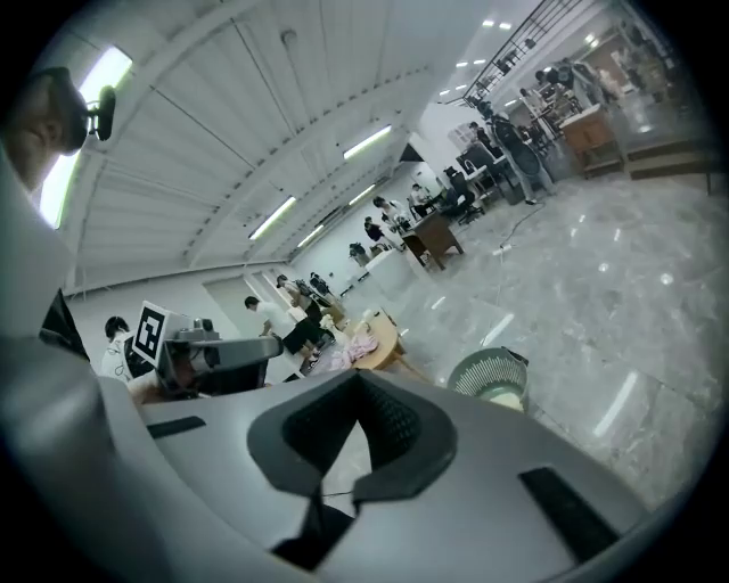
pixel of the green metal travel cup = Not in the image
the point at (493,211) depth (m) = 2.68
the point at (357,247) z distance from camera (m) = 4.60
